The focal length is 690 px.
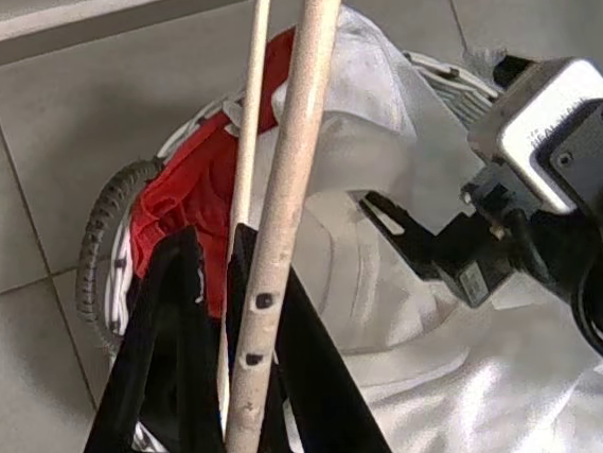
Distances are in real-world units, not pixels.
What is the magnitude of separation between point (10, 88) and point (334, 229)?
0.48m

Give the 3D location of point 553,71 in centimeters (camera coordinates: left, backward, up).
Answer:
(-8.5, -26.9, 5.4)

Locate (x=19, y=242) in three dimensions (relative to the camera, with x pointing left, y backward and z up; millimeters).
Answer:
(312, -721, -15)

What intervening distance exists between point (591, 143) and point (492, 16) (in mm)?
776

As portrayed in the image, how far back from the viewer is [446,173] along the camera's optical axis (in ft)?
1.42

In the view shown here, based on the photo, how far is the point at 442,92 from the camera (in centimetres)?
56.6

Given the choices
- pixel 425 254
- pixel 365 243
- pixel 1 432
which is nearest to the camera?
pixel 425 254

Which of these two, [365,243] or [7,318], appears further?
[7,318]

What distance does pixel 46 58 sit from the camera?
2.452ft

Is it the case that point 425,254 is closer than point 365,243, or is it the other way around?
point 425,254

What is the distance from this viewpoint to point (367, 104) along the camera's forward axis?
16.25 inches

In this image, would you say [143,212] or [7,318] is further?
[7,318]

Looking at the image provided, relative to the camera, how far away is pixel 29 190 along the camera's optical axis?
730 mm

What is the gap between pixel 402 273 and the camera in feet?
1.45

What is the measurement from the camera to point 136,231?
444mm

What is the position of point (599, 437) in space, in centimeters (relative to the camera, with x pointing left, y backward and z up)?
(-16.8, -43.3, -12.3)

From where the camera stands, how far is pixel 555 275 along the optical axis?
1.019 ft

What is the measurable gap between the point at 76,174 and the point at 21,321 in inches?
7.00

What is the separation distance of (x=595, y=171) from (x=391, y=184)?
0.514 feet

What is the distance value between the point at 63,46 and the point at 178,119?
156mm

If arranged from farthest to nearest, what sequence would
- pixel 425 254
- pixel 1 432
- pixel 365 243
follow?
pixel 1 432
pixel 365 243
pixel 425 254

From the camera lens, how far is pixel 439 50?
960 mm

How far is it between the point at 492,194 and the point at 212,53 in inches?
22.99
